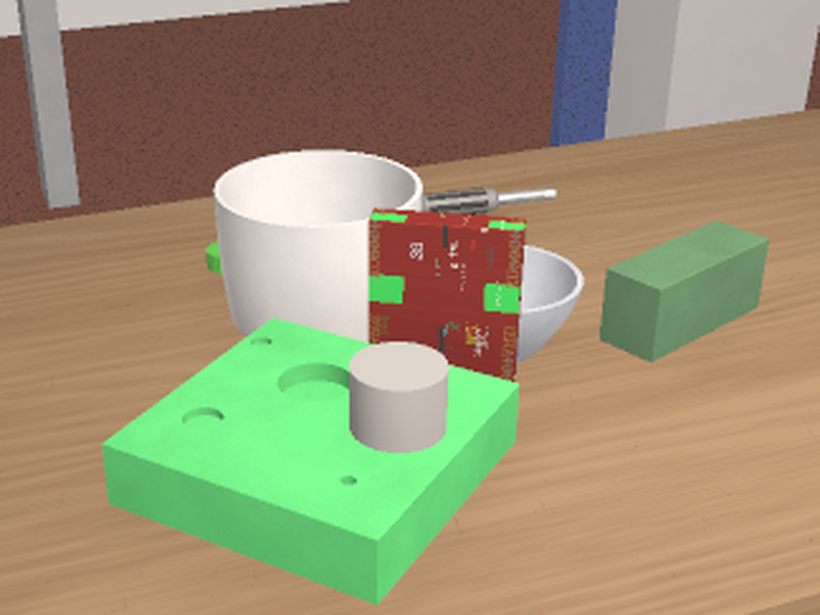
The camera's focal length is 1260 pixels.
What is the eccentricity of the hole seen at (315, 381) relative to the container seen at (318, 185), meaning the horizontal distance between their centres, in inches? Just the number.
6.1

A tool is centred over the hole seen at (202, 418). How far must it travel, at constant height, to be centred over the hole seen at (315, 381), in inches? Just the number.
2.6

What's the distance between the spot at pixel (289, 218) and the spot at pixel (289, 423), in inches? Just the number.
9.9

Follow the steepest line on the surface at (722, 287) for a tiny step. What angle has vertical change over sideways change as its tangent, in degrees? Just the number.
90

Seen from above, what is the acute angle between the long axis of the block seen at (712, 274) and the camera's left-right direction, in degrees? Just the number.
43

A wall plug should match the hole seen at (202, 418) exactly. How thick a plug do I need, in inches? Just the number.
0.8

